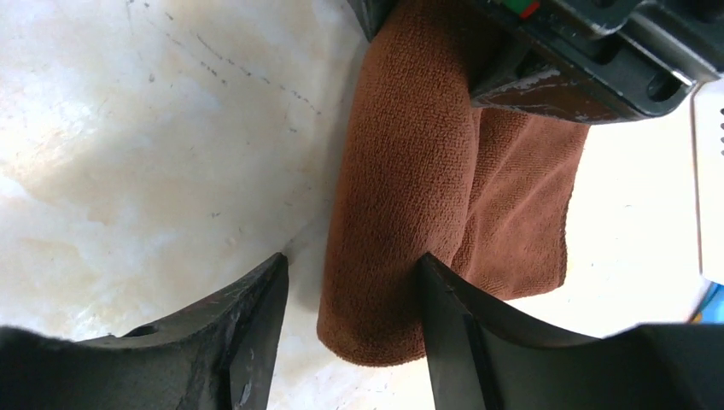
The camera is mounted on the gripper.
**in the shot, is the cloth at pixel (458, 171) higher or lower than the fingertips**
higher

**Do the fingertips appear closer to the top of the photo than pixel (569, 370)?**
yes

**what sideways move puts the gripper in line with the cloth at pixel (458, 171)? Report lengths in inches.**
right 1.6

